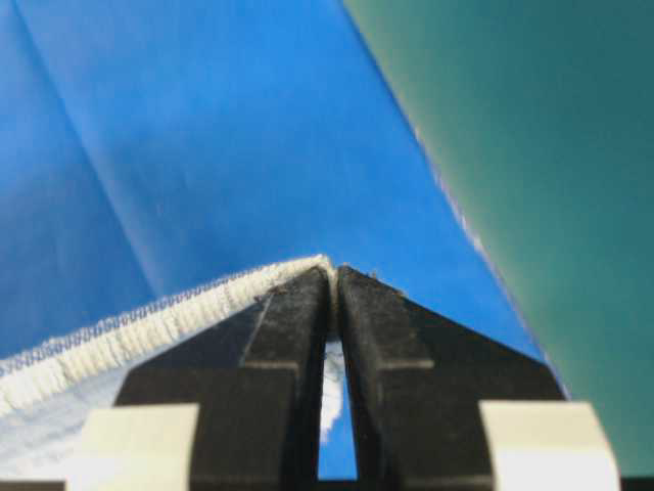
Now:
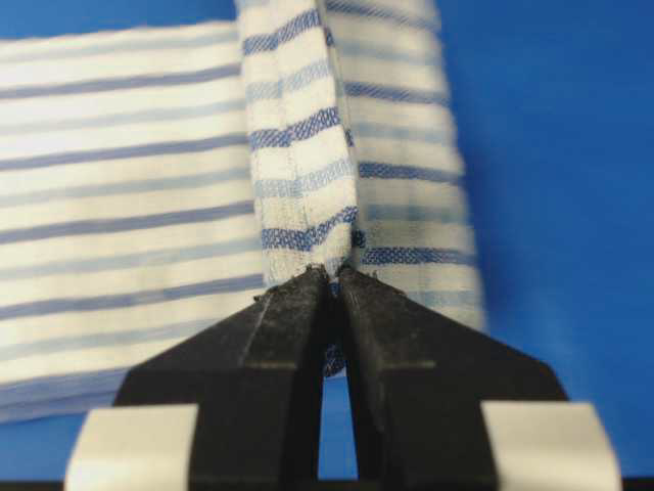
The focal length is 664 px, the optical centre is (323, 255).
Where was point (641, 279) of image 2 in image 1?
hidden
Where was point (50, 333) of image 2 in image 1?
out of view
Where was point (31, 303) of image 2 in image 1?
out of view
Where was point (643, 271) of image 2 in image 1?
hidden
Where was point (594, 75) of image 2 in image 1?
[228, 159]
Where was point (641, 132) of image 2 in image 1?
[272, 195]
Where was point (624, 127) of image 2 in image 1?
[258, 194]
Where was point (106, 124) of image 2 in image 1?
out of view
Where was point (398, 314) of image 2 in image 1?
on the gripper
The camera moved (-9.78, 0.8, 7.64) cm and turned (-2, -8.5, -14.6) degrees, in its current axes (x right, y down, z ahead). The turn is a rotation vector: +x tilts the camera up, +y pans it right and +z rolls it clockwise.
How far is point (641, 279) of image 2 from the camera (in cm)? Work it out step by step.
Match in image 1: hidden, so can't triangulate
Depth ≈ 26.1 cm
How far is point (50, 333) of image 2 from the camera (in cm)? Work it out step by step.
Match in image 1: out of view, so can't triangulate
Depth ≈ 22.8 cm
